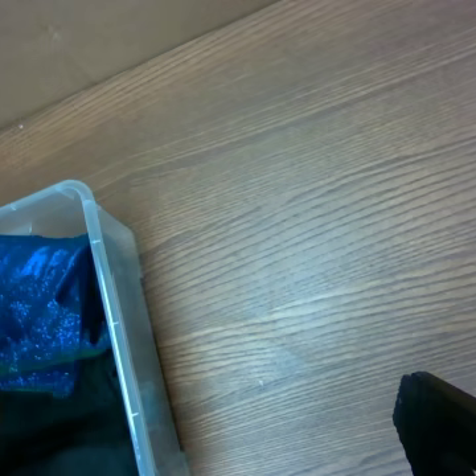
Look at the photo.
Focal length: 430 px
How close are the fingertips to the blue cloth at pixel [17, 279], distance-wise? approx. 36.2 centimeters
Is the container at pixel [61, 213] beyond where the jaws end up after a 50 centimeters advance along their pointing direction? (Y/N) N
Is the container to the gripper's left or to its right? left
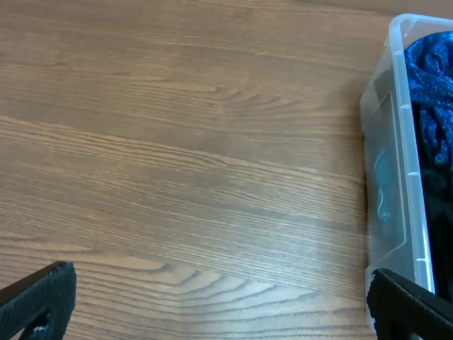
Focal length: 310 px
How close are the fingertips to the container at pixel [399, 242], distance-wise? approx. 26.7 centimeters
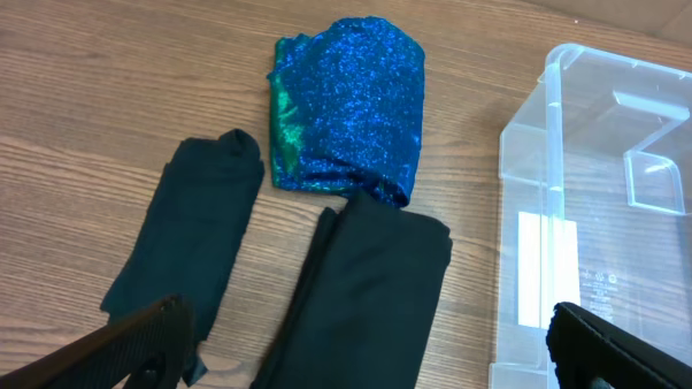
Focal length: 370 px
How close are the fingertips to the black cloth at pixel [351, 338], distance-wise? approx. 24.5 centimeters
